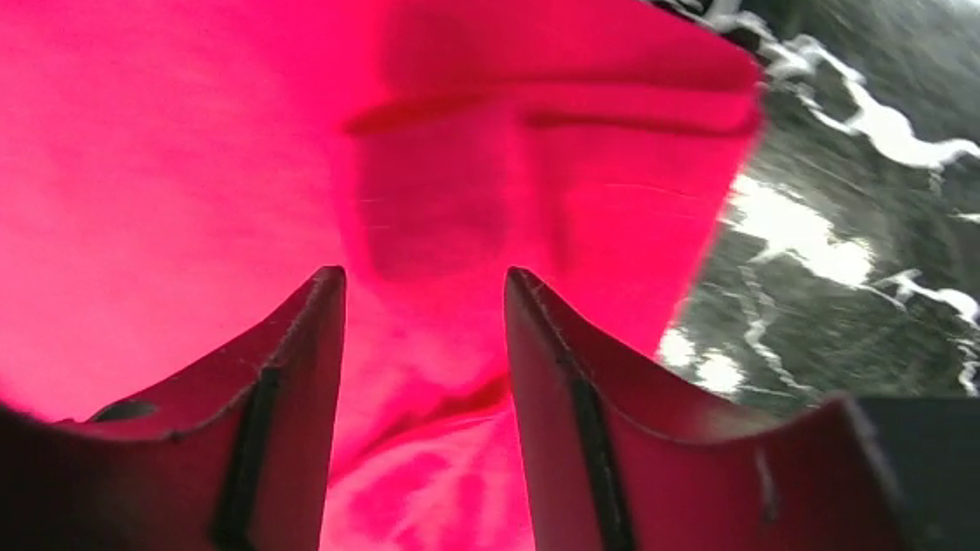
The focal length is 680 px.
Align with the red cloth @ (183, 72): left or right?
left
Would the gripper still be short of the red cloth after advancing 150 millimeters in the direction it points?
no
